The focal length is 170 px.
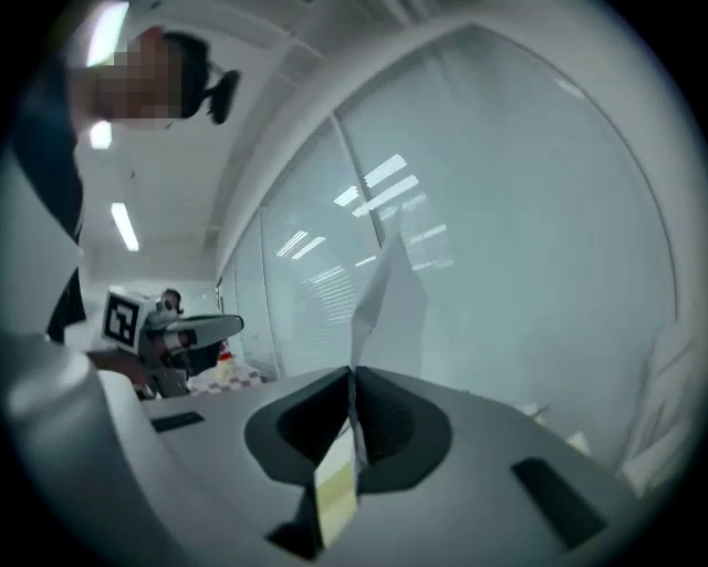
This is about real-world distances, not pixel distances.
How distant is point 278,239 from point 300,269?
39.0cm

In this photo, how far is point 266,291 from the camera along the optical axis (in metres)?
1.30

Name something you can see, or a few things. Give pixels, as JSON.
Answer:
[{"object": "sheet", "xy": [387, 294]}]

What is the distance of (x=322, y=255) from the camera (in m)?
0.86

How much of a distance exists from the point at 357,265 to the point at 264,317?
1059 mm

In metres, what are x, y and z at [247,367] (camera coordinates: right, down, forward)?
(-1.004, 0.797, 1.311)

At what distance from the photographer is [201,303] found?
8.866 ft

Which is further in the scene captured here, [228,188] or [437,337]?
[228,188]

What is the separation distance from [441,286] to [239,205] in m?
2.52

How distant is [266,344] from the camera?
1336mm

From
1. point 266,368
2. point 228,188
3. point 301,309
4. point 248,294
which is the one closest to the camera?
point 301,309

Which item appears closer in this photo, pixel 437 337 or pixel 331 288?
pixel 437 337

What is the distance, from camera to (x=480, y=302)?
0.44m

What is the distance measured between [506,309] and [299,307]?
3.272 ft

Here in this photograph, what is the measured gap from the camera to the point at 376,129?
0.65 metres

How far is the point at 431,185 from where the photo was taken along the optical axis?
0.52 meters

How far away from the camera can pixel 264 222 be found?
1.35 metres

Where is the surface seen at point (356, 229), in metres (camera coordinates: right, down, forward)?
(0.010, -0.233, 0.725)
